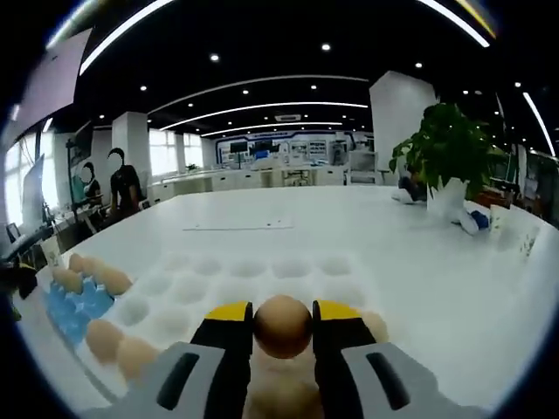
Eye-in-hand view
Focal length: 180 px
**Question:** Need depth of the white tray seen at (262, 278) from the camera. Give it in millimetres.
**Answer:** 202 mm

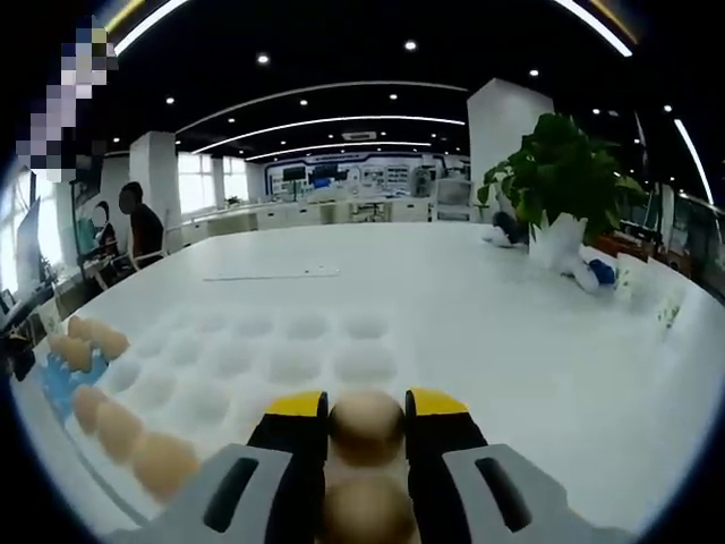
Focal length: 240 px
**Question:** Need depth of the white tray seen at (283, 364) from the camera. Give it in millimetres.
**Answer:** 166 mm

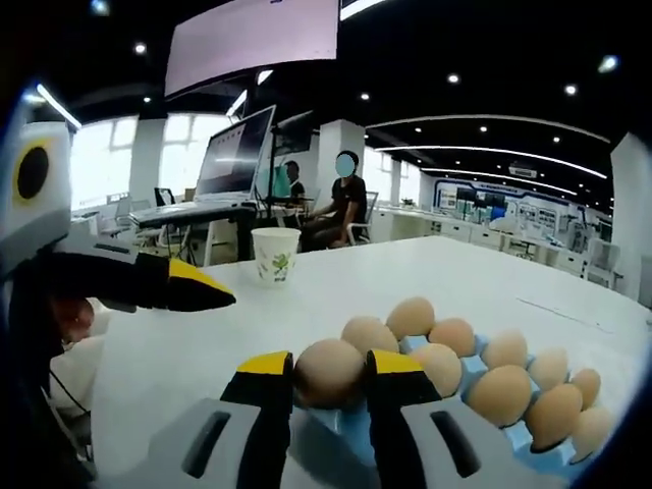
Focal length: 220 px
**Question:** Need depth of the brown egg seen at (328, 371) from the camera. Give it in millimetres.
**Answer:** 98 mm

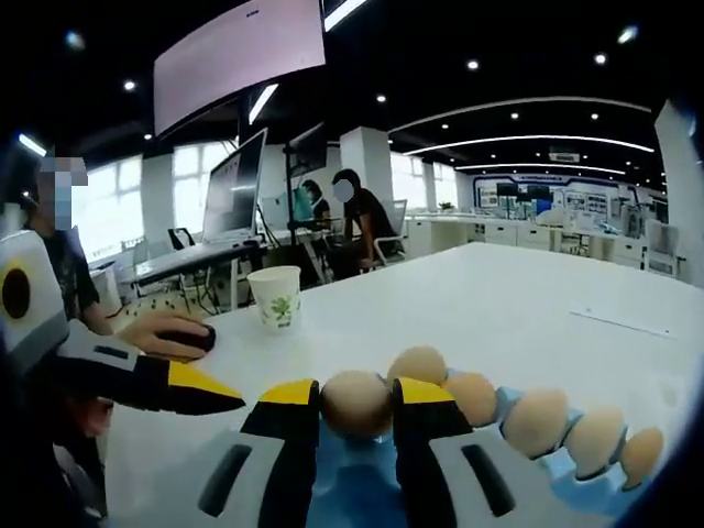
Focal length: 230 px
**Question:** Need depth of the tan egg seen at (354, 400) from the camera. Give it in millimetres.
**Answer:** 91 mm

